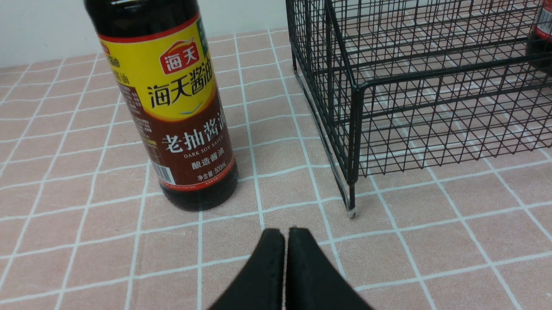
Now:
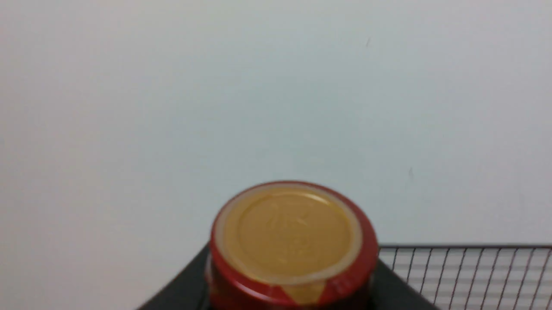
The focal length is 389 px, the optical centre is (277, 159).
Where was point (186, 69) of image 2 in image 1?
out of view
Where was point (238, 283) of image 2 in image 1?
on the gripper
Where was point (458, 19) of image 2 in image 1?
out of view
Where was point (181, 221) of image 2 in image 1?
out of view
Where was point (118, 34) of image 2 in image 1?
out of view
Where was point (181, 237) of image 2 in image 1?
out of view
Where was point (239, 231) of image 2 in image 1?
moved
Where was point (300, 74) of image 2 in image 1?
out of view
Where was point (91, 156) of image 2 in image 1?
out of view
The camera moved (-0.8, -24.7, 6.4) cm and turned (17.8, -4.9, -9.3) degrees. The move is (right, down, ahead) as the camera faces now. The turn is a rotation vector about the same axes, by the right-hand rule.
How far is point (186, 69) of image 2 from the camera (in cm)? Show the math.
Same point in image 1: out of view, so can't triangulate
Depth by eye ≈ 35.1 cm
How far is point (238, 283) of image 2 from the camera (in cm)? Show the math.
Same point in image 1: it moves with the camera, so can't triangulate
Depth by eye ≈ 7.0 cm
